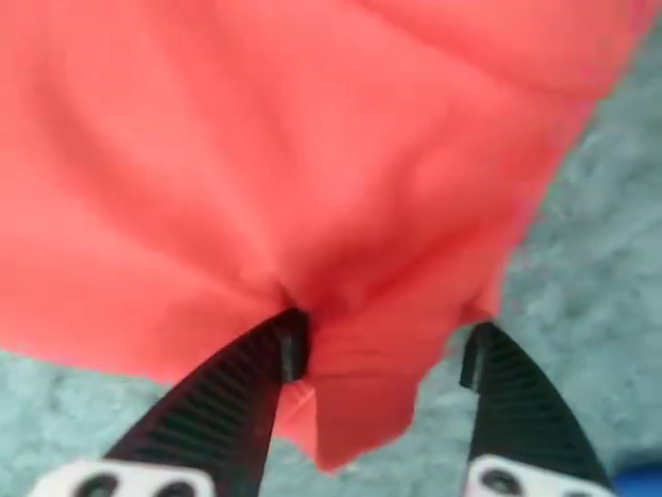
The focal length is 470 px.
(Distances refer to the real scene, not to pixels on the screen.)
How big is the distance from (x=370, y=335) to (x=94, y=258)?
0.234 ft

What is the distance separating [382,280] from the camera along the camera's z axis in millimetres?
113

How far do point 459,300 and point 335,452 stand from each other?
0.062 metres

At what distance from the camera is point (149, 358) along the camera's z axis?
128mm

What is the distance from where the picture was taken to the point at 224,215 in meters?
0.110

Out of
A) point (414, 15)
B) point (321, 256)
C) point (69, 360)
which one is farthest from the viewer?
point (69, 360)

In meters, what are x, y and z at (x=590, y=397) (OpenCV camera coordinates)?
(0.066, 0.039, 0.125)

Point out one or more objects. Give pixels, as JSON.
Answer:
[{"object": "red shirt", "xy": [260, 155]}]

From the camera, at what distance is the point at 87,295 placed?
121 millimetres

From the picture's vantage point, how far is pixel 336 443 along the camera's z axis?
0.439 feet

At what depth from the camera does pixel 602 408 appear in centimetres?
12.7

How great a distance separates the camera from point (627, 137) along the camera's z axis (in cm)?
8.9

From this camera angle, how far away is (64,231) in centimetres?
11.2

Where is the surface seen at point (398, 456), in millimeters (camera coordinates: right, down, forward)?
(18, 64, 145)

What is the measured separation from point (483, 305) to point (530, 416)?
27mm

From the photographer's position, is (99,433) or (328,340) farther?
(99,433)

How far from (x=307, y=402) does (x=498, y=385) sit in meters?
0.055

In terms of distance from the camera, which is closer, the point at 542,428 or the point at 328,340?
the point at 542,428
